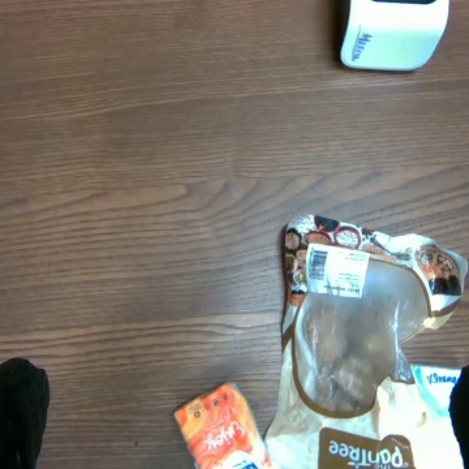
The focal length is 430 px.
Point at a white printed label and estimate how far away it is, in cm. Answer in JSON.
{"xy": [336, 265], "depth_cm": 32.5}
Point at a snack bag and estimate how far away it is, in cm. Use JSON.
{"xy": [374, 288], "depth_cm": 31.2}
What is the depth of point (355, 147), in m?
0.411
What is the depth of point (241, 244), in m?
0.384
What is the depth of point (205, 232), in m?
0.386
